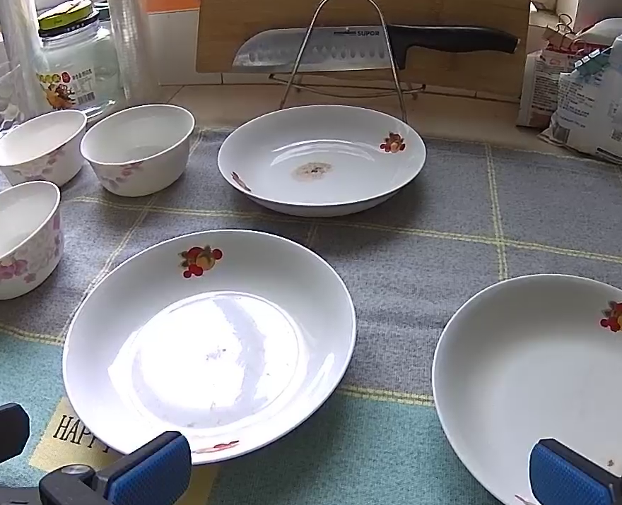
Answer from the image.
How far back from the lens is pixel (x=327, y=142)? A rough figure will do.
Close to 51cm.
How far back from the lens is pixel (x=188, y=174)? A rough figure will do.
Close to 50cm.
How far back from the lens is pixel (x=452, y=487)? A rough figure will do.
Close to 25cm.
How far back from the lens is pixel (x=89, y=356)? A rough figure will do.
Close to 31cm.
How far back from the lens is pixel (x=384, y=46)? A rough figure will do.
Close to 51cm.
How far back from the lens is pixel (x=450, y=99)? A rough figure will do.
Close to 61cm.
